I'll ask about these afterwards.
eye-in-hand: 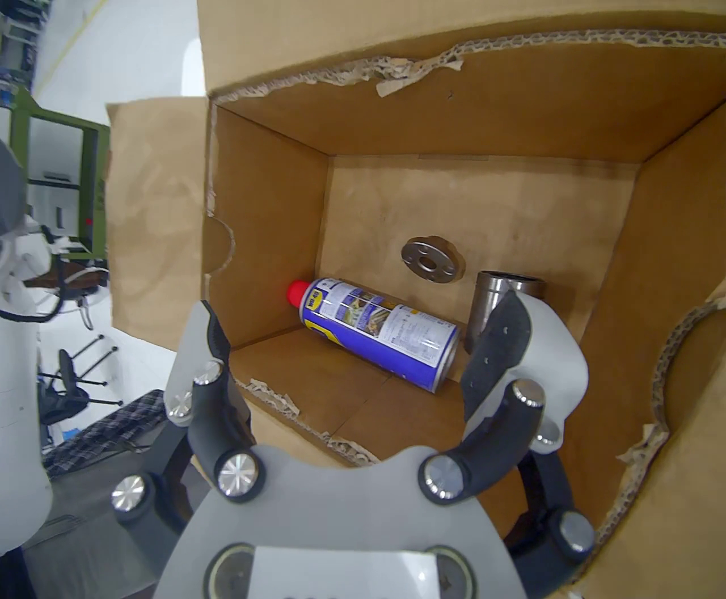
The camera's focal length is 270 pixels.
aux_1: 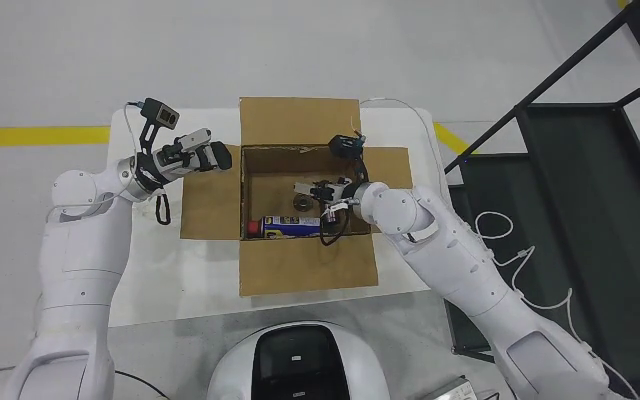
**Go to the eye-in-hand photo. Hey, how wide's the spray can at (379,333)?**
2.5 in

